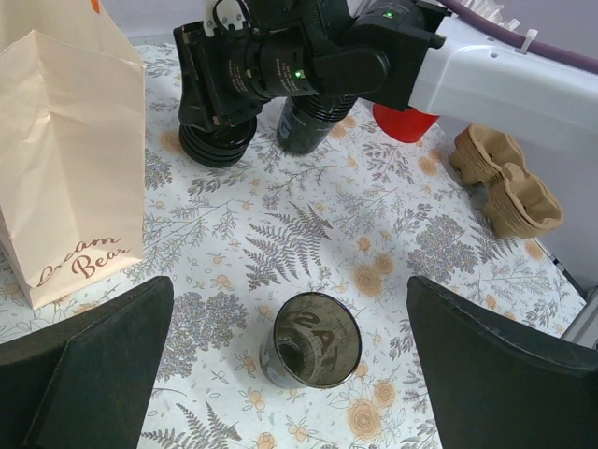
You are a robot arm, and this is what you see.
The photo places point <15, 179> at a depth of 24 cm.
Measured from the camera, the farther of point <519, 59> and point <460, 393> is point <519, 59>.
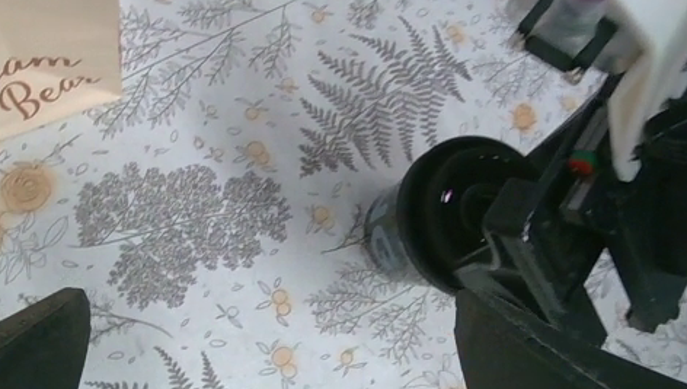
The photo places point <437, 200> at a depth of 33 cm.
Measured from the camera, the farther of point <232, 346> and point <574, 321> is point <232, 346>.
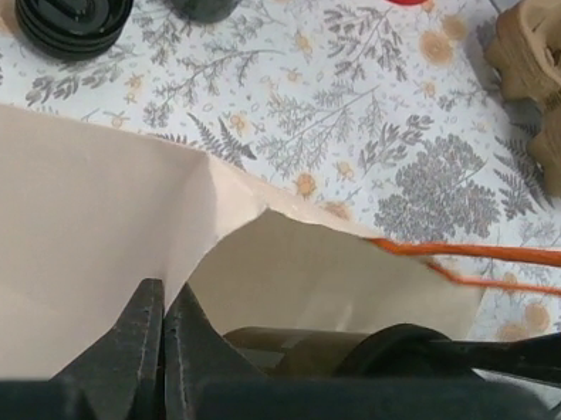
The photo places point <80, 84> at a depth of 49 cm.
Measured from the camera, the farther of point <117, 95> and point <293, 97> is point <293, 97>.
